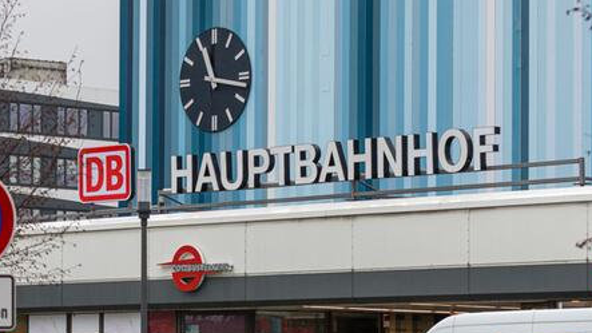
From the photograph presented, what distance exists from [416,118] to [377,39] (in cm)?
214

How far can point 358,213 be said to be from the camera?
36.8 m

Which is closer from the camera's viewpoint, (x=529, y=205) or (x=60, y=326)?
(x=529, y=205)

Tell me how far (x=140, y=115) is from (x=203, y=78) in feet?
6.70

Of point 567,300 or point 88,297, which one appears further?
point 88,297

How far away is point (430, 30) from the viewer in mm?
43406

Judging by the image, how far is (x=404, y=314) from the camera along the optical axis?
39600mm

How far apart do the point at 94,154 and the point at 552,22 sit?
36.7ft

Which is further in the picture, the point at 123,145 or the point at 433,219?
the point at 123,145

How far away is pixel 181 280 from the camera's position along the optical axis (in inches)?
1538

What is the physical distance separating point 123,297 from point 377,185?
6746 mm

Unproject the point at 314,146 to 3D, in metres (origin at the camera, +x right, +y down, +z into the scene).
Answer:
(0.42, -0.45, 41.23)

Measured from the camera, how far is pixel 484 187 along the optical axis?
36.3 meters

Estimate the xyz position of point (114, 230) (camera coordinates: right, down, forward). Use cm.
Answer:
(-404, 143, 4067)

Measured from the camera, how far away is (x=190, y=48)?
46051 millimetres

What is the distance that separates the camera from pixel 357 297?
36752mm

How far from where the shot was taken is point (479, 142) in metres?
38.0

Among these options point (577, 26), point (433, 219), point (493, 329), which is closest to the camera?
point (493, 329)

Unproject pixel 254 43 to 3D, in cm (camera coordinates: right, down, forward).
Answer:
(-103, -306, 4553)

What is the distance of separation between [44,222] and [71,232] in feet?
3.65

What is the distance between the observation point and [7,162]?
1673 centimetres

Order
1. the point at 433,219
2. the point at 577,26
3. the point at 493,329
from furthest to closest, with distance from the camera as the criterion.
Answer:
the point at 577,26 > the point at 433,219 > the point at 493,329

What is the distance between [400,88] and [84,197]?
793cm
